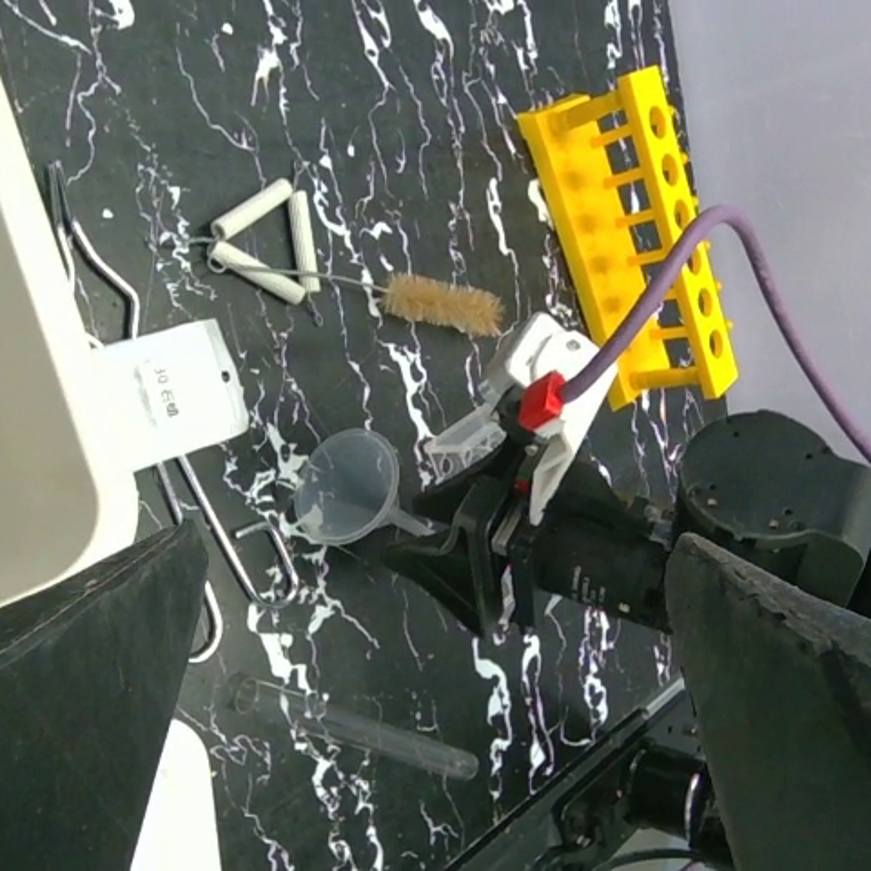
Prompt: Report the distance the brush at pixel <440, 302> lies ahead of the fingertips along the gripper's heading. (Unit: mm) A rough figure will do. Digits only.
Response: 289

